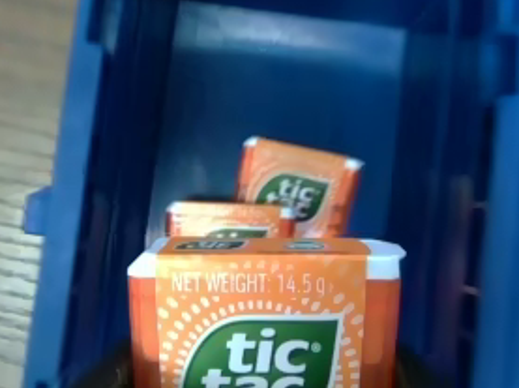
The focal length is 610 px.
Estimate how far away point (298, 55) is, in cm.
20.6
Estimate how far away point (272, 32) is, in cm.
20.6
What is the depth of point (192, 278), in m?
0.076
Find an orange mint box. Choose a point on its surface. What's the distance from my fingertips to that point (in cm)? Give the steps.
Where the fingertips would meet: at (252, 378), depth ≈ 9.6 cm
Orange mint box: at (261, 312), depth ≈ 7.6 cm
Forward = object depth - fingertip depth = 7.6 - 9.6 = -2.0 cm
Right of the fingertips ≈ 0.1 cm
Down from the fingertips ≈ -1.6 cm
Total distance = sqrt(forward^2 + right^2 + down^2) = sqrt((-2.0)^2 + 0.1^2 + (-1.6)^2) = 2.6 cm
